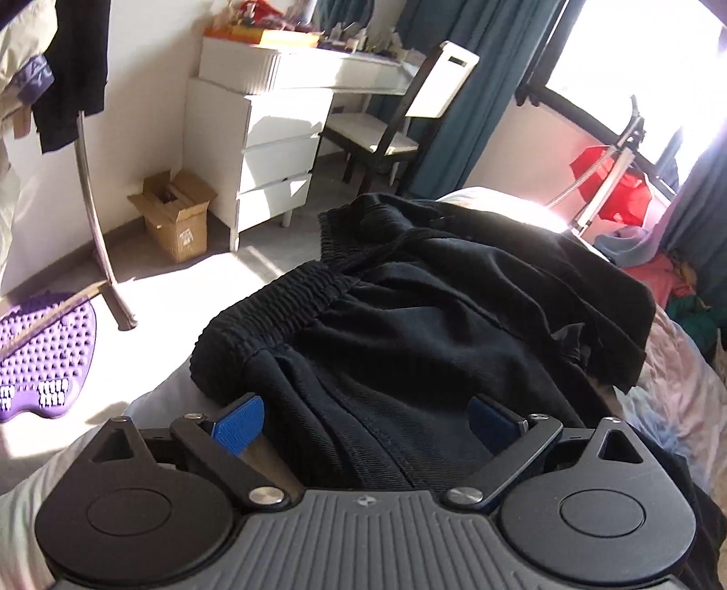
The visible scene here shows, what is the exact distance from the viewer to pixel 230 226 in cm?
118.6

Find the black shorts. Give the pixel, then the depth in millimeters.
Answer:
[409,318], 312 millimeters

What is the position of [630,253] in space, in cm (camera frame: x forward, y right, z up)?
(113.1, 114.8, 27.3)

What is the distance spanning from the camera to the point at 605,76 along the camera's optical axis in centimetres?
110.2

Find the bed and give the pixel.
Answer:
[682,409]

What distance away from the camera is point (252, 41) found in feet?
2.300

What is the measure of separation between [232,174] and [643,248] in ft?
5.537

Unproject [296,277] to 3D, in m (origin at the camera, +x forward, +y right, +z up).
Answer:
(0.314, -0.067, 0.036)

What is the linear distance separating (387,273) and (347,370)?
4.80 inches

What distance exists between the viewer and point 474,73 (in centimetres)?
134.7

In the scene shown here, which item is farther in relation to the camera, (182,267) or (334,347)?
(182,267)

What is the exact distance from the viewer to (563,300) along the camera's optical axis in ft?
1.237

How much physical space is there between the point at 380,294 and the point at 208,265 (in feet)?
3.616

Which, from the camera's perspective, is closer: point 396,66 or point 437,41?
point 396,66

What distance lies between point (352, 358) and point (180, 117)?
4.170ft

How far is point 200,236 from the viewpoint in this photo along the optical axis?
116.1cm

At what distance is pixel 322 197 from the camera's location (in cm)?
168.1

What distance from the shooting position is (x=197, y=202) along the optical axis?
1083 millimetres

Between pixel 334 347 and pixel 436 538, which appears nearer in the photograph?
pixel 436 538

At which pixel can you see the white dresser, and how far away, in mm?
(268,136), 956 mm
